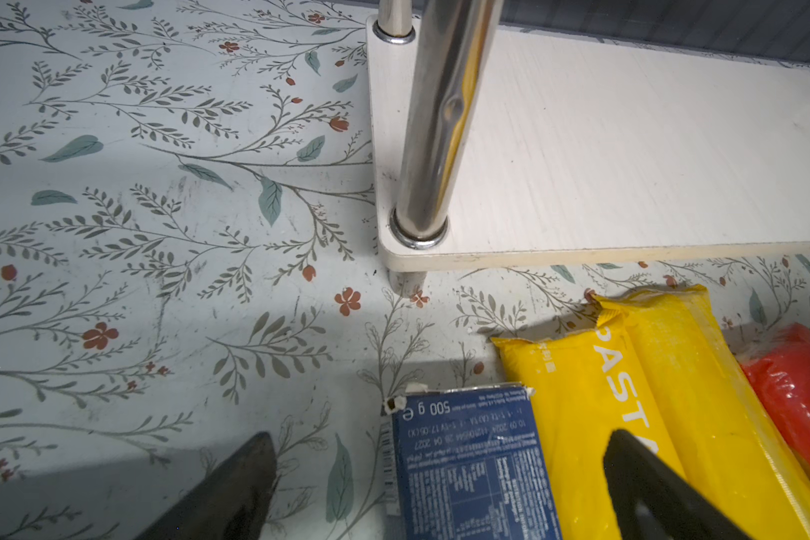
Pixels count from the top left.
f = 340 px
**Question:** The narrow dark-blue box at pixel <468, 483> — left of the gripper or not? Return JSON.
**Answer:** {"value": false}

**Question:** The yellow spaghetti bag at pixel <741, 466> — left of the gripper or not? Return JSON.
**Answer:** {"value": false}

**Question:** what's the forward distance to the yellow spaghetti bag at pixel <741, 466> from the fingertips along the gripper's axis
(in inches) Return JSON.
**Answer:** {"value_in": 2.0}

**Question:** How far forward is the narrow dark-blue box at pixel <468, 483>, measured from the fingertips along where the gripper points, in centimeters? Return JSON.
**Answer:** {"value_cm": 2.8}

